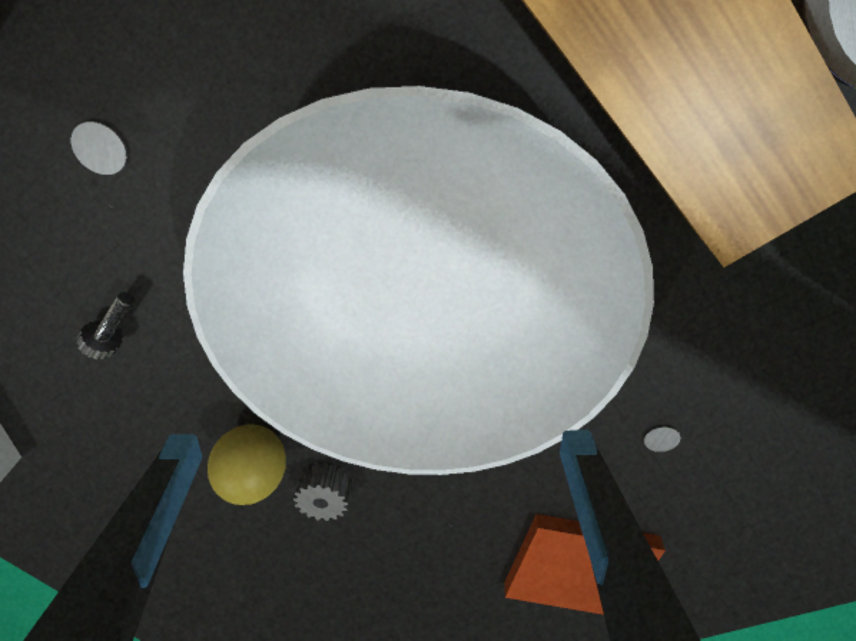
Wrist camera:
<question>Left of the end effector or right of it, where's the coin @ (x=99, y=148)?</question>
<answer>left</answer>
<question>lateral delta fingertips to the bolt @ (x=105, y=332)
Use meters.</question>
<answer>0.140 meters left</answer>
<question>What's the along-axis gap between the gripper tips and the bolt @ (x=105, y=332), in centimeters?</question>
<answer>approx. 12.3 centimeters</answer>
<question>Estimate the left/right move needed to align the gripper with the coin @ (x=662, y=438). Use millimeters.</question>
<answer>136 millimeters right</answer>
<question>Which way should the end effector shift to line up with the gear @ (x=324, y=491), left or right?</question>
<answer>left</answer>
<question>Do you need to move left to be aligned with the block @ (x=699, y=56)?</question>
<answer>no</answer>
